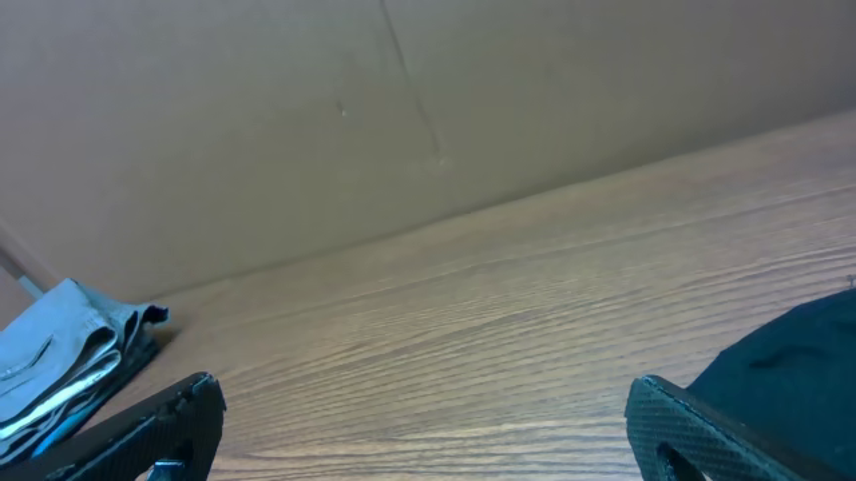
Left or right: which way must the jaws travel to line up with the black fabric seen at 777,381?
Easy: right.
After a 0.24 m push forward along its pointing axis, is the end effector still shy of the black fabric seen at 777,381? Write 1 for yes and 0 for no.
0
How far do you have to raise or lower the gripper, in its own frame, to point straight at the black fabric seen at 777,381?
It's 0.108 m down.
